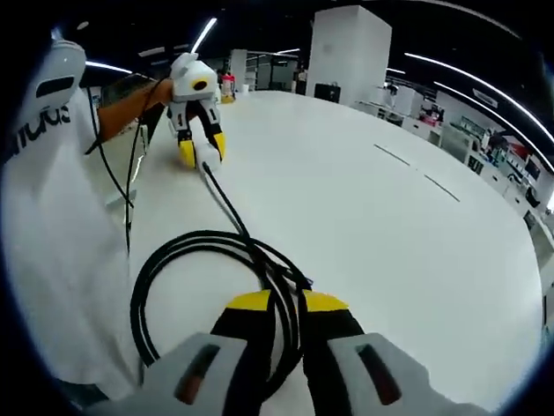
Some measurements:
the surface at (386, 231) depth value:
20 cm.
closer: the surface at (230, 194) or the surface at (355, 116):
The surface at (230, 194).
depth of the surface at (342, 95):
252 cm.
farther item, the surface at (264, 233) vs the surface at (323, 123):
The surface at (323, 123).
